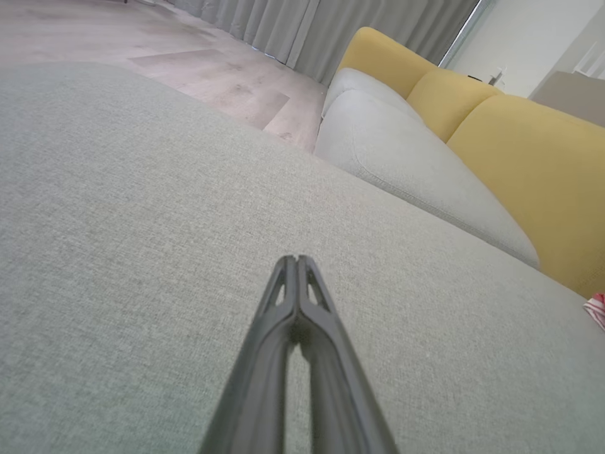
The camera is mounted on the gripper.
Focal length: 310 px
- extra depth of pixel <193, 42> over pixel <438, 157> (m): 1.35
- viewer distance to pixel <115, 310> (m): 0.15
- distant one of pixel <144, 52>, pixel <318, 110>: pixel <318, 110>
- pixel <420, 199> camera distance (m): 0.66
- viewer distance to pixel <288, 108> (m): 2.04
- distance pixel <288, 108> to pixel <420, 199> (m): 1.60
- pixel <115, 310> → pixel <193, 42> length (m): 2.69
